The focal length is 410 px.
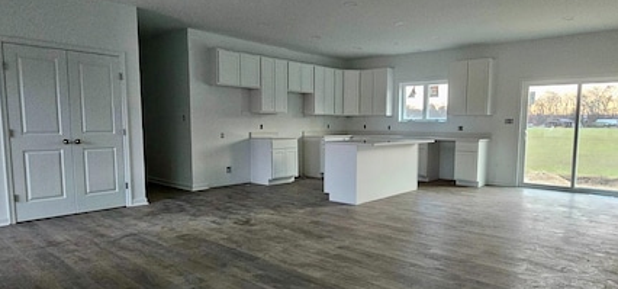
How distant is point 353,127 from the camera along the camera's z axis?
393 inches

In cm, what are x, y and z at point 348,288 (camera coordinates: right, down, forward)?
(29, 104, 288)

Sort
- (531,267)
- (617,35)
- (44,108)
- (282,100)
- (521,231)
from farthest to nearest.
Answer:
(282,100) > (617,35) > (44,108) > (521,231) > (531,267)

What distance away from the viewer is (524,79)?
7.10m

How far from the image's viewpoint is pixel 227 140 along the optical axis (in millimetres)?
7584

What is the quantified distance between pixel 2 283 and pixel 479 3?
5.44m

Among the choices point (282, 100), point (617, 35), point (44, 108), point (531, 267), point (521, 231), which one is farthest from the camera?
point (282, 100)

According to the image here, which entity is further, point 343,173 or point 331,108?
point 331,108

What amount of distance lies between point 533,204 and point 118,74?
6.07 m

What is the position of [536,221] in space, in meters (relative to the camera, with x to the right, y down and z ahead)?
(2.75, 0.93, 4.67)

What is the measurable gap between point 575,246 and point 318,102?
6006 mm

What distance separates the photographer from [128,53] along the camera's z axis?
18.9 ft

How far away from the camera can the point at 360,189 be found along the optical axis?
5813mm

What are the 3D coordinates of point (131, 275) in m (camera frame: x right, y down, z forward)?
(-1.36, 1.01, 3.24)

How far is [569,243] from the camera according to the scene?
3784 millimetres

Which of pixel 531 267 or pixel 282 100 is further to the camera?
pixel 282 100

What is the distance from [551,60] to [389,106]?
3.37 m

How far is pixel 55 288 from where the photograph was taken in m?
3.03

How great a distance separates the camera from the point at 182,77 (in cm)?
714

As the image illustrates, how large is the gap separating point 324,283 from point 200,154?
15.5 feet

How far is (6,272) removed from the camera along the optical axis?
338 centimetres

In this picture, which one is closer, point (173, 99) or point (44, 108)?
point (44, 108)

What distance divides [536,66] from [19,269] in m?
7.63
